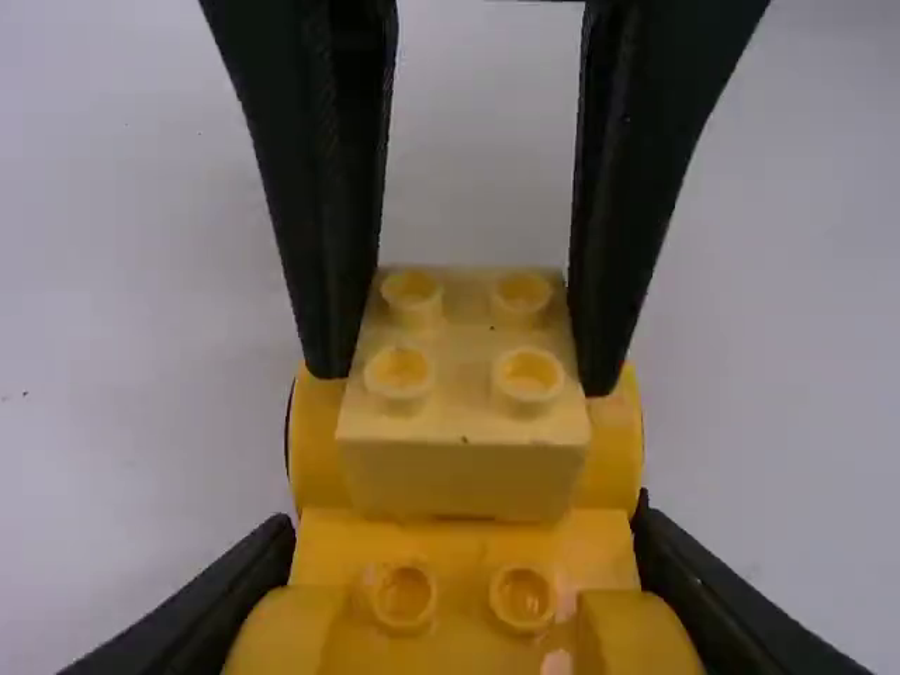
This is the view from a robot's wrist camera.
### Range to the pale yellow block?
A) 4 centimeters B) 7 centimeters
B

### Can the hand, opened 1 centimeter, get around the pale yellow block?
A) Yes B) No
B

